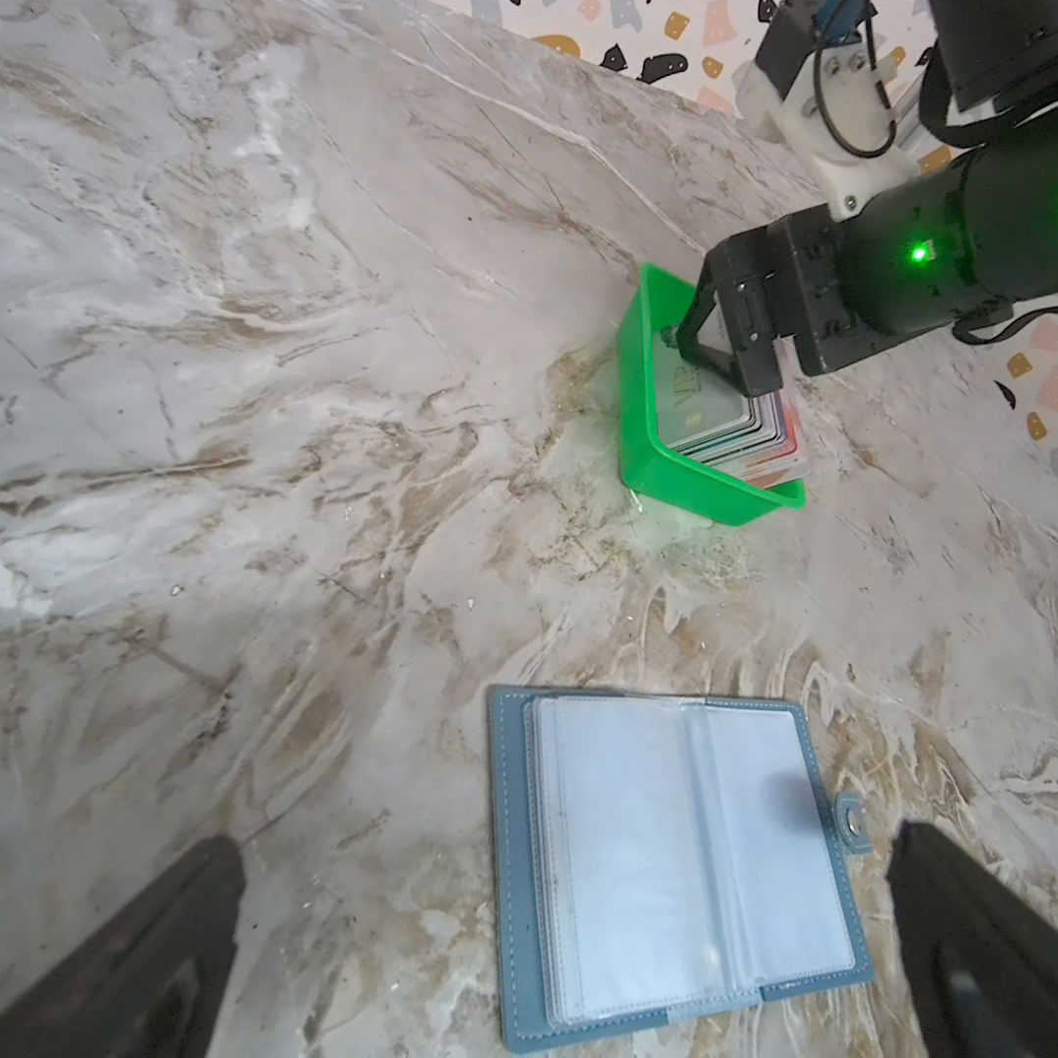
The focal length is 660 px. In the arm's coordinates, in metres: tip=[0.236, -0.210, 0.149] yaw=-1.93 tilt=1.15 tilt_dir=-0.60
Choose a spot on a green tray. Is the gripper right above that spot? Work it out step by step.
Green tray: pixel (656, 473)
Spot straight below the gripper: (343, 937)
Gap right in the image ≈ 0.110 m
Gap up in the image ≈ 0.180 m
Image right, in the arm's axes = (cos(yaw), sin(yaw)) = (cos(-1.93), sin(-1.93)) = (-0.352, -0.936)
Image up, in the arm's axes = (-sin(yaw), cos(yaw)) = (0.936, -0.352)
Move = gap right × image right + gap up × image up = 0.110 × (-0.352, -0.936) + 0.180 × (0.936, -0.352) = (0.130, -0.166) m
Target = tip + move = (0.236, -0.210) + (0.130, -0.166) = (0.366, -0.376) m
Length of the move = √(0.130² + (-0.166)²) = 0.211 m
Lined up (within 0.02 m)? 0.211 ≥ 0.02, so no
